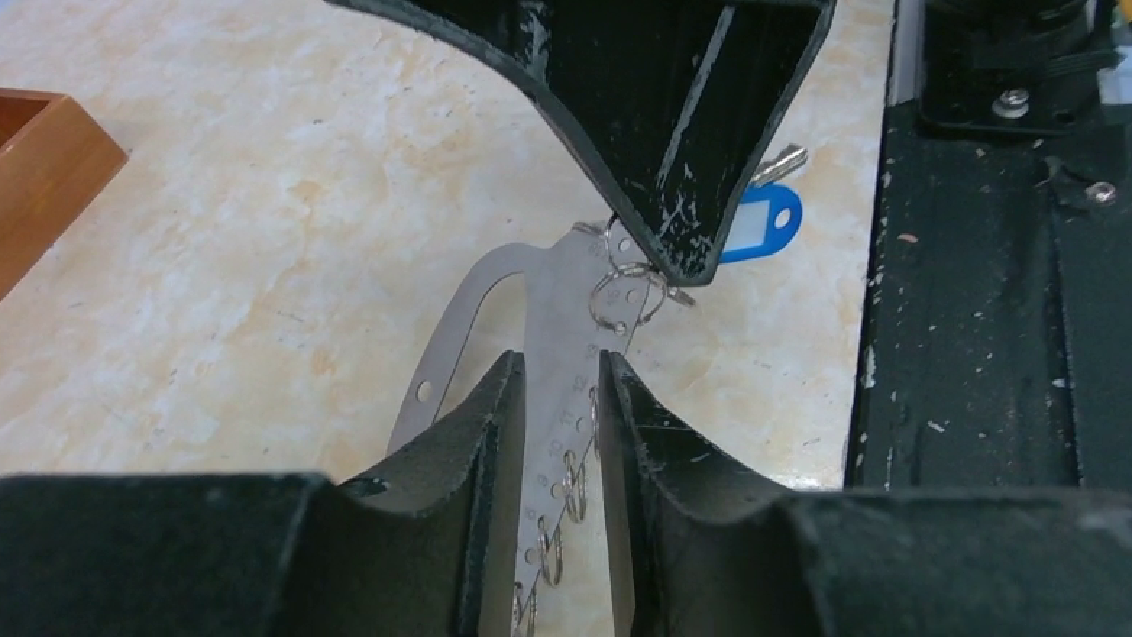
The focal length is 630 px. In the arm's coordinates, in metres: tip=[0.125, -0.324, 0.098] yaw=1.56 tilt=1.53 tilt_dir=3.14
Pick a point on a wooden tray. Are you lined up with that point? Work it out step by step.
Wooden tray: at (29, 158)
Going straight down, the gripper lands at: (587, 442)
Error right in the picture ≈ -0.292 m
Error up in the picture ≈ 0.178 m
Picture right, in the arm's axes = (cos(yaw), sin(yaw)) = (cos(1.56), sin(1.56)) = (0.011, 1.000)
Picture up, in the arm's axes = (-sin(yaw), cos(yaw)) = (-1.000, 0.011)
Move = error right × picture right + error up × picture up = -0.292 × (0.011, 1.000) + 0.178 × (-1.000, 0.011) = (-0.181, -0.290) m
Goal = tip + move = (0.125, -0.324) + (-0.181, -0.290) = (-0.056, -0.614) m
Distance to move = √((-0.181)² + (-0.290)²) = 0.342 m
Lined up (within 0.02 m)? 0.342 ≥ 0.02, so no
